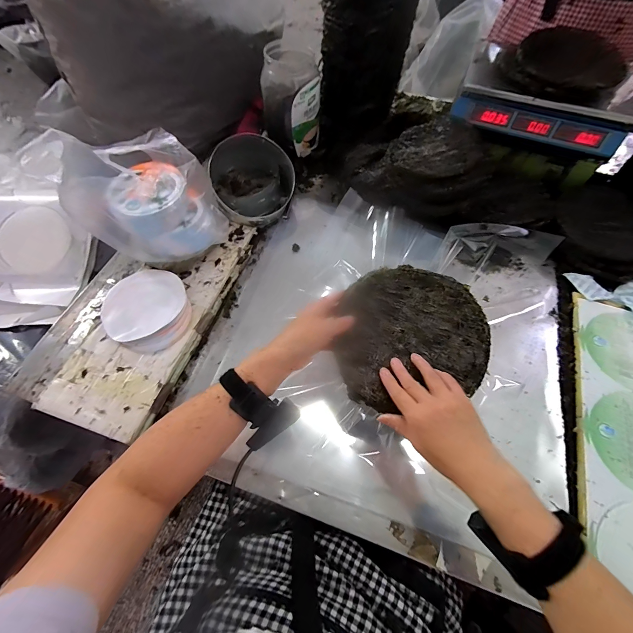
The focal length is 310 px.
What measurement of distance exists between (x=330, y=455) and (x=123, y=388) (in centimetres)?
34.6

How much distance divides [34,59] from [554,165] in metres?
1.796

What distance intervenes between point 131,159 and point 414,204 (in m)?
0.542

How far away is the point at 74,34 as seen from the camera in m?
0.738

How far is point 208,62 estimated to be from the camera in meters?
0.756

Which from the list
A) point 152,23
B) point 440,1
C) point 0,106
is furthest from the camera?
point 440,1

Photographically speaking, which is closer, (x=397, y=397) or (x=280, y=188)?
(x=397, y=397)

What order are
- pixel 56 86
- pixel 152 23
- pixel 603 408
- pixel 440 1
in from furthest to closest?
1. pixel 440 1
2. pixel 56 86
3. pixel 152 23
4. pixel 603 408

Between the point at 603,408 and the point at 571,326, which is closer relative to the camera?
the point at 603,408

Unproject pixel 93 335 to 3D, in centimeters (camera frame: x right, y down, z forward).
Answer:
(-39.2, 3.3, 54.1)

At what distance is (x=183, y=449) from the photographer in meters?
0.321

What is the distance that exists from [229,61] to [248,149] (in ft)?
0.690

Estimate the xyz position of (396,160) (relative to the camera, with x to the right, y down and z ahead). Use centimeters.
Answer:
(16.5, -32.0, 63.2)

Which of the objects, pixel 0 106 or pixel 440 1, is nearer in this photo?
pixel 0 106

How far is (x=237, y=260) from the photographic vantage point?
63.2 centimetres

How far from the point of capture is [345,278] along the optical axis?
55.2cm

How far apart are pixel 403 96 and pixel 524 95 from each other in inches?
18.24

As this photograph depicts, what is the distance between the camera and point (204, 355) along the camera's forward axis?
54.7cm

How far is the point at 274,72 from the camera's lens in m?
0.692

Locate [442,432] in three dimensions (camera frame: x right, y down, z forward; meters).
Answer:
(0.132, 0.122, 0.323)

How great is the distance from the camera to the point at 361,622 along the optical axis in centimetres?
35.6

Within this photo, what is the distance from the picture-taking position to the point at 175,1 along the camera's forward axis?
0.630m

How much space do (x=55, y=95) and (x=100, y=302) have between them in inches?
43.29
